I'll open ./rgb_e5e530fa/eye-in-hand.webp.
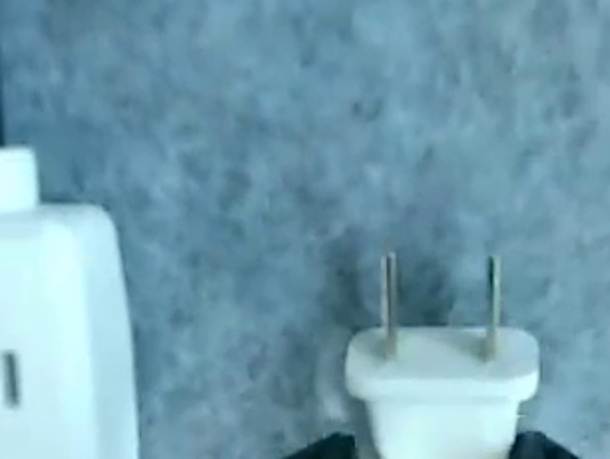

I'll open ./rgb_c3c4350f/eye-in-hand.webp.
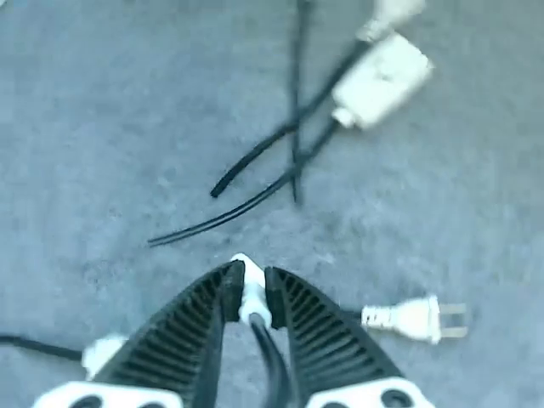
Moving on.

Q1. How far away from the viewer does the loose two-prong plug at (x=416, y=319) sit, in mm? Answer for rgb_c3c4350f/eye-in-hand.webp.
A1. 202

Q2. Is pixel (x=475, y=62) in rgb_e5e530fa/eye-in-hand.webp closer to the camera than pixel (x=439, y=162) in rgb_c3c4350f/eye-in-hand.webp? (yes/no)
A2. Yes

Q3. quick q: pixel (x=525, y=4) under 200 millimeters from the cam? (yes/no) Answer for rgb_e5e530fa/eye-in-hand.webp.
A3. Yes

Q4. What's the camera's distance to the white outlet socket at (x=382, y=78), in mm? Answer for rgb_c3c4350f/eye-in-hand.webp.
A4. 217

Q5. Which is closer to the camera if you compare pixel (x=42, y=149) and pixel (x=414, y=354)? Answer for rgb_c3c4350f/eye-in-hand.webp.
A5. pixel (x=414, y=354)

